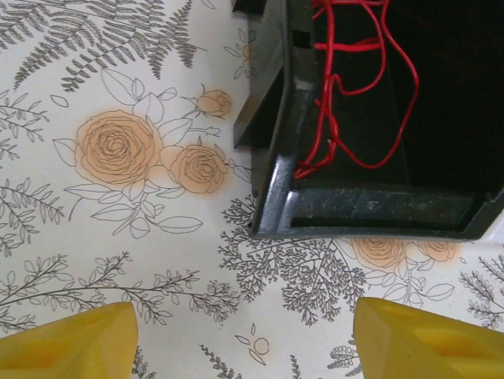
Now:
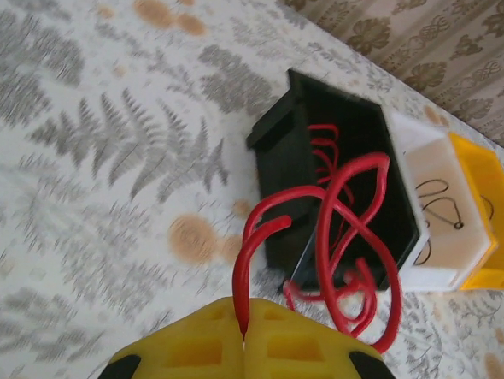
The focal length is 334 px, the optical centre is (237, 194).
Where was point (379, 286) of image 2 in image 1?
[463, 230]
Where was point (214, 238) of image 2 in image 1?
[158, 146]
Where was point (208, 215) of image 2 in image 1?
[150, 111]
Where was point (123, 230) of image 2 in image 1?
out of view
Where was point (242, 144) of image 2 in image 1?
[226, 7]
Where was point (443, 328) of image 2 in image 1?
out of view
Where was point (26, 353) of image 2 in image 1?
out of view
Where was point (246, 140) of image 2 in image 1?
[233, 2]
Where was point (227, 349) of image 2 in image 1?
on the gripper
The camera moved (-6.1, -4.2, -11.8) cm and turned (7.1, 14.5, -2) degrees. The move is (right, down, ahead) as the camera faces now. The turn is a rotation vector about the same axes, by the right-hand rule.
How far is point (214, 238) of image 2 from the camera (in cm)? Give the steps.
Same point in image 1: (158, 146)
Lens distortion: small
Corrected for the turn = (158, 146) rotated by (-7.1, -14.5, 2) degrees = (64, 181)
Disparity in x = 64 - 214 = -150 px
Pixels from centre = 64 - 237 = -173 px
Depth = (focal length * move right - pixels from centre * move ahead) / disparity = (334 * (-6.1) - (-173) * (-11.8)) / (-150) = (-2037.4 - 2041.4) / (-150) = -4078.8 / (-150) = 27.2 cm
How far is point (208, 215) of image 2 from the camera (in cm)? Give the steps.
Same point in image 1: (150, 111)
Lens distortion: small
Corrected for the turn = (150, 111) rotated by (-7.1, -14.5, 2) degrees = (57, 143)
Disparity in x = 57 - 208 = -151 px
Pixels from centre = 57 - 237 = -180 px
Depth = (focal length * move right - pixels from centre * move ahead) / disparity = (334 * (-6.1) - (-180) * (-11.8)) / (-151) = (-2037.4 - 2124) / (-151) = -4161.4 / (-151) = 27.6 cm
